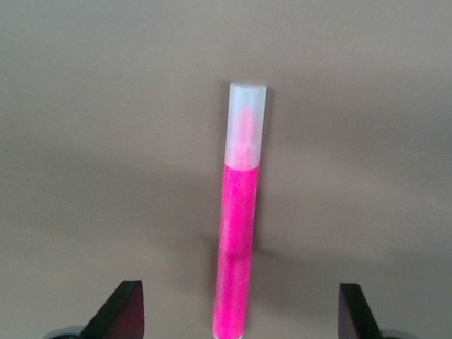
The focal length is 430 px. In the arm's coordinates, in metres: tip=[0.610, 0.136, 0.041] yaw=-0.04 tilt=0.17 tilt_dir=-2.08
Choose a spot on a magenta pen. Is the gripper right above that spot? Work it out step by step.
Magenta pen: at (235, 232)
Where the gripper would land: (255, 248)
Offset right in the image ~ -0.008 m
Offset up in the image ~ 0.012 m
Image right, in the arm's axes = (cos(yaw), sin(yaw)) = (cos(-0.04), sin(-0.04)) = (0.999, -0.040)
Image up, in the arm's axes = (-sin(yaw), cos(yaw)) = (0.040, 0.999)
Move = offset right * image right + offset up * image up = -0.008 * (0.999, -0.040) + 0.012 * (0.040, 0.999) = (-0.008, 0.012) m
Target = tip + move = (0.610, 0.136) + (-0.008, 0.012) = (0.602, 0.148) m
Length of the move = sqrt((-0.008)**2 + 0.012**2) = 0.014 m
Lined up (within 0.02 m)? 0.014 < 0.02, so yes
